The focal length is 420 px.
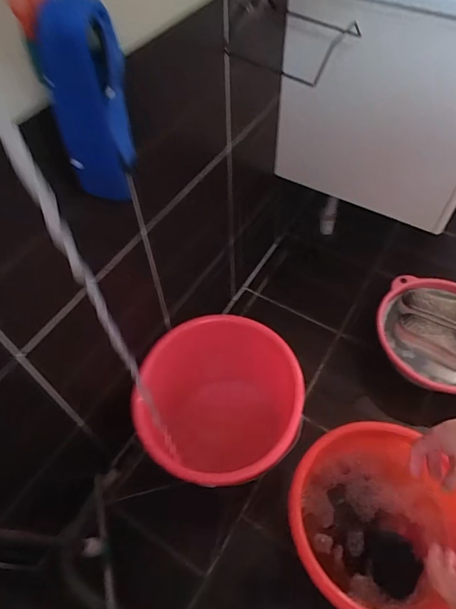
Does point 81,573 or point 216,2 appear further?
point 81,573

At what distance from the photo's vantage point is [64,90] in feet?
1.529

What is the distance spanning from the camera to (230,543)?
0.998 m

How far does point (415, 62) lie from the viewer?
820 mm

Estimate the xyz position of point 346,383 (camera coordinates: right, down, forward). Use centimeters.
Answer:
(35.6, 23.5, 125.0)

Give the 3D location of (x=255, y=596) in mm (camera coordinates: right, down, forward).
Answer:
(66, 693, 1003)

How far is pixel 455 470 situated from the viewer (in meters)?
0.467

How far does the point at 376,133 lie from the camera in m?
0.972

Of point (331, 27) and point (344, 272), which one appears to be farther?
point (344, 272)

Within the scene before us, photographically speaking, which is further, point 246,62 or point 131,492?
point 131,492

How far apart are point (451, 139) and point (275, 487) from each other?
951 mm

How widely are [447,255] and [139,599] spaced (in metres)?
1.481

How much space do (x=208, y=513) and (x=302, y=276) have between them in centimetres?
86.3

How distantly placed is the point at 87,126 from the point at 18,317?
277mm

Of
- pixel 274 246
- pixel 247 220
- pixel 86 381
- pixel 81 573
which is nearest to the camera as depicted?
pixel 86 381

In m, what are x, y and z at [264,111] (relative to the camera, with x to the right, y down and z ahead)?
(0.082, -0.439, 0.938)

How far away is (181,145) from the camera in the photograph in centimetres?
88.8

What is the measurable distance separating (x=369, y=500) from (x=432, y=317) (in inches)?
21.77

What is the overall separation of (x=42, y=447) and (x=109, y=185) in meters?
0.587

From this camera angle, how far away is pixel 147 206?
3.043 feet

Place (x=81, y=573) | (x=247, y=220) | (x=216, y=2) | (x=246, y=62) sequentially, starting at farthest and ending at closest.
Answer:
(x=247, y=220) → (x=81, y=573) → (x=246, y=62) → (x=216, y=2)

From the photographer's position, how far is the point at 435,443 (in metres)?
0.496

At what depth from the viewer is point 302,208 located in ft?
4.741
